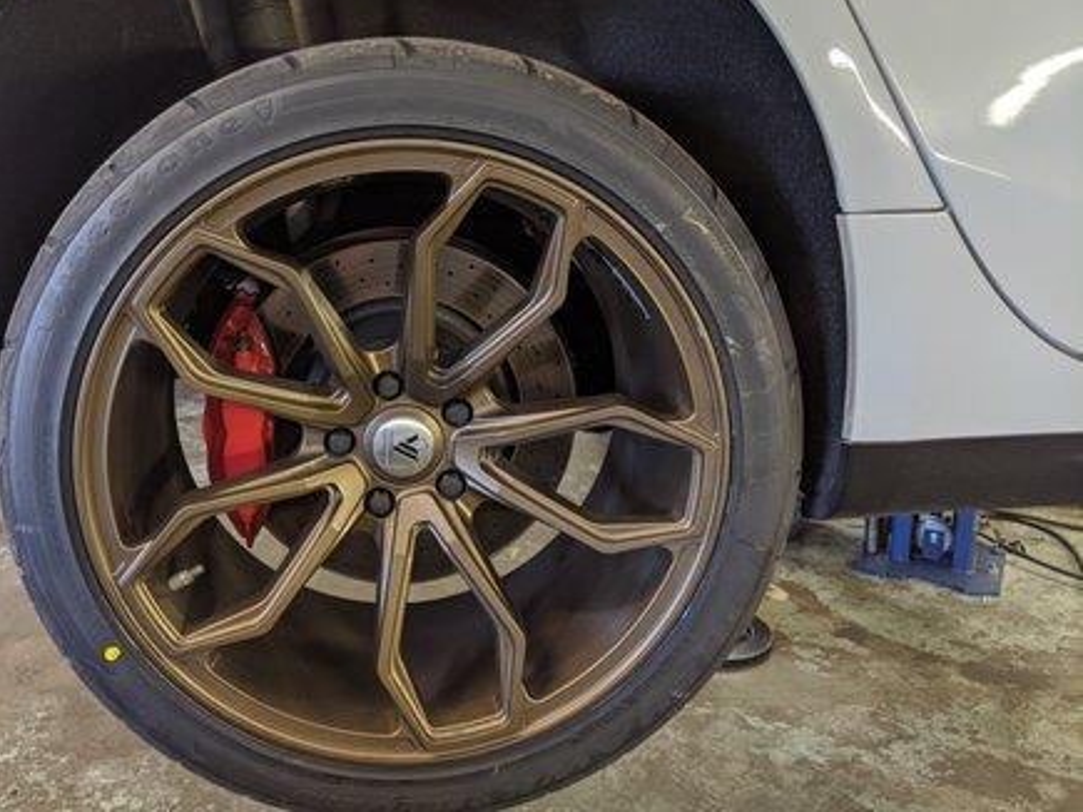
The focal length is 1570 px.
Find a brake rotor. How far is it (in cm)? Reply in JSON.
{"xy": [461, 320], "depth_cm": 148.2}
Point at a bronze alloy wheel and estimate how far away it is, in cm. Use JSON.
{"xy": [404, 499], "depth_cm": 130.8}
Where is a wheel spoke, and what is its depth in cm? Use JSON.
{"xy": [578, 419], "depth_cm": 128.2}
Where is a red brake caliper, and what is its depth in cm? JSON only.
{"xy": [240, 419], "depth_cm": 142.5}
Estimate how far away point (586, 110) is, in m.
1.236
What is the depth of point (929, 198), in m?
1.223
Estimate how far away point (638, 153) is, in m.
1.233
